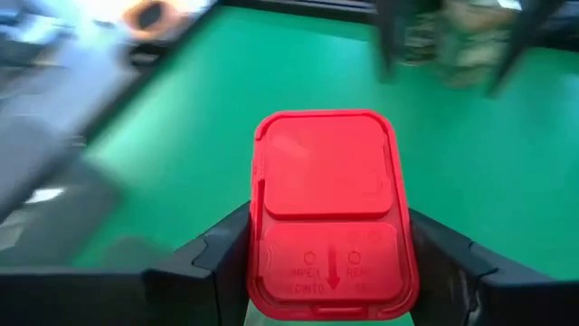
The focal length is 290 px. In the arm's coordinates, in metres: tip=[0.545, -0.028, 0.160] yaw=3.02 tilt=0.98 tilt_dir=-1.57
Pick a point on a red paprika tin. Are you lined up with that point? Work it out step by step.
Red paprika tin: at (330, 213)
Spot straight below the gripper: (319, 217)
Offset right in the image ≈ 0.006 m
Offset up in the image ≈ -0.011 m
Image right, in the arm's axes = (cos(yaw), sin(yaw)) = (cos(3.02), sin(3.02)) = (-0.993, 0.121)
Image up, in the arm's axes = (-sin(yaw), cos(yaw)) = (-0.121, -0.993)
Move = offset right × image right + offset up × image up = 0.006 × (-0.993, 0.121) + (-0.011) × (-0.121, -0.993) = (-0.005, 0.012) m
New position = tip + move = (0.545, -0.028) + (-0.005, 0.012) = (0.540, -0.016) m
Length of the move = √((-0.005)² + 0.012²) = 0.013 m
Lined up (within 0.02 m)? 0.013 < 0.02, so yes
